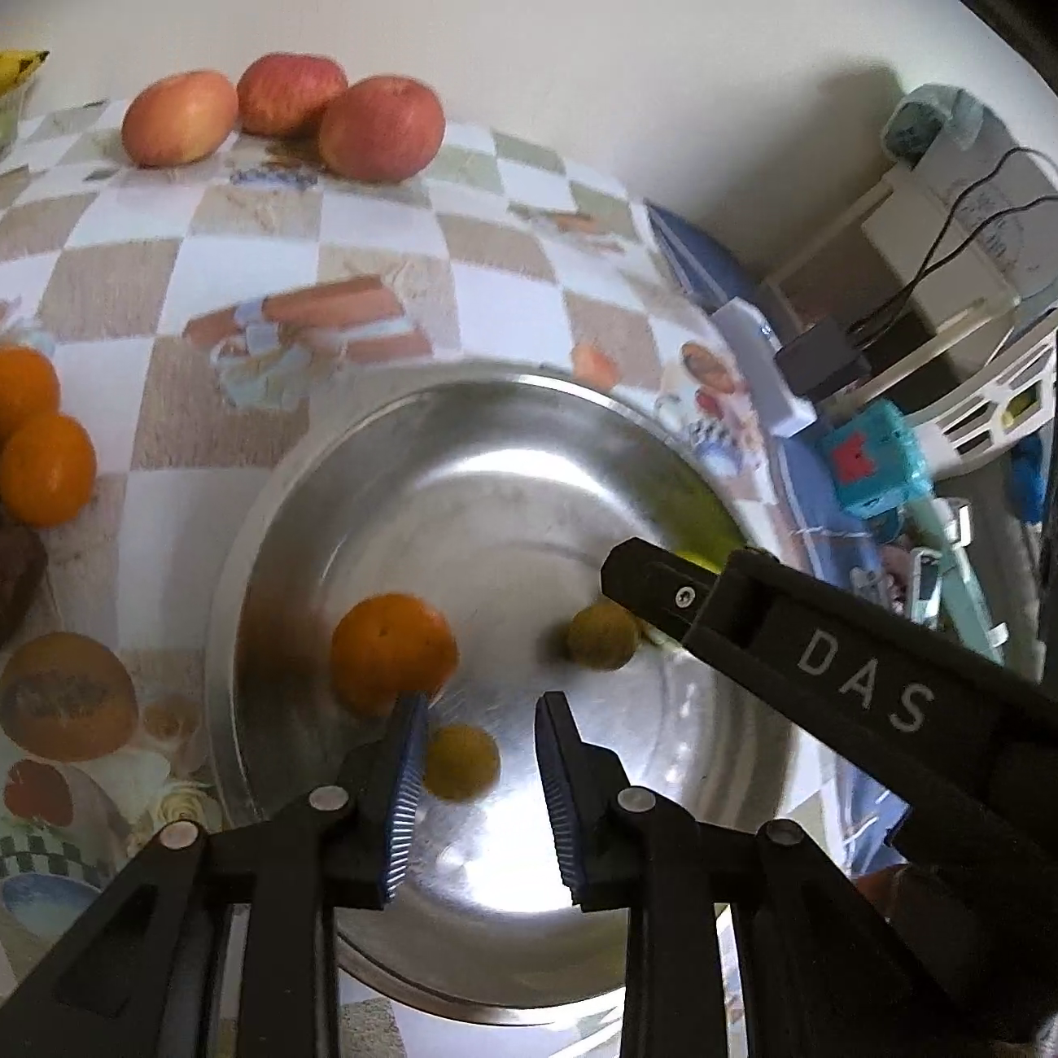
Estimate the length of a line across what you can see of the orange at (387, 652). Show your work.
Real size ≈ 3.6 cm
Edge pixels: (331, 678), (448, 624)
Apparent size = sqrt((448 - 331)^2 + (678 - 624)^2) = 129 px
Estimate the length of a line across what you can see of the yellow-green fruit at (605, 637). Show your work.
Real size ≈ 2.6 cm
Edge pixels: (571, 620), (635, 652)
Apparent size = sqrt((635 - 571)^2 + (652 - 620)^2) = 72 px
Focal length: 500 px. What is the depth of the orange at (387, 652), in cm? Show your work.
Depth = focal length * real size / apparent size = 500 * 3.6 / 129 = 14.0 cm
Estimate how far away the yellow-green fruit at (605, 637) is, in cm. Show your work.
Depth = focal length * real size / apparent size = 500 * 2.6 / 72 = 18.1 cm
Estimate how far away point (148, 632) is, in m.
0.13
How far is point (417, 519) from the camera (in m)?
0.17
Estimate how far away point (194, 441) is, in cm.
15.1
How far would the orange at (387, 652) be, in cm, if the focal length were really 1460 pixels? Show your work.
Depth = focal length * real size / apparent size = 1460 * 3.6 / 129 = 40.7 cm
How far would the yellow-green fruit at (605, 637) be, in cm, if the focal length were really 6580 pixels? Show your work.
Depth = focal length * real size / apparent size = 6580 * 2.6 / 72 = 237.6 cm
